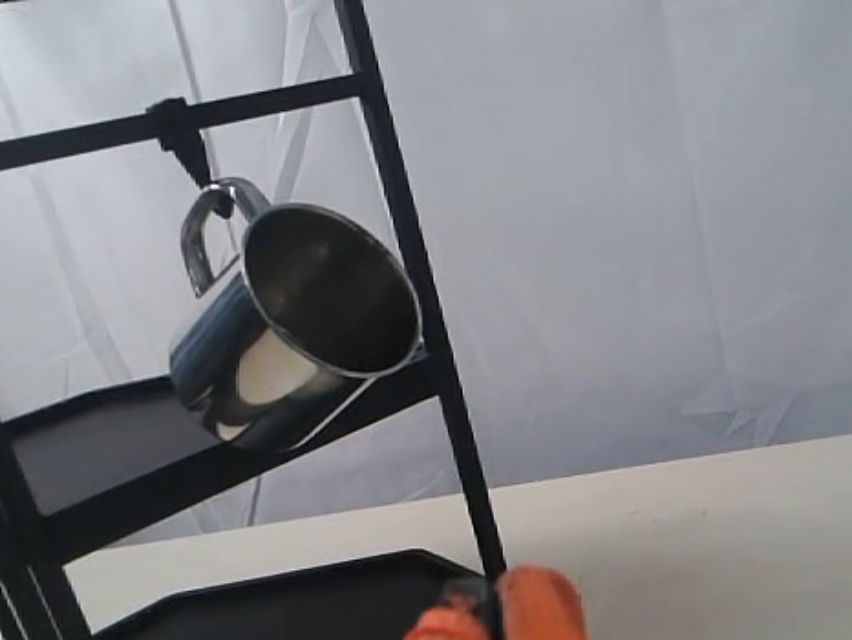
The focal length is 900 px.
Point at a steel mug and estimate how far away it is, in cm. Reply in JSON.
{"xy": [311, 315], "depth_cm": 35.9}
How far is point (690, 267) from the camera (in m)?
0.691
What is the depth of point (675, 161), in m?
0.664
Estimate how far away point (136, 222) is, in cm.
74.5
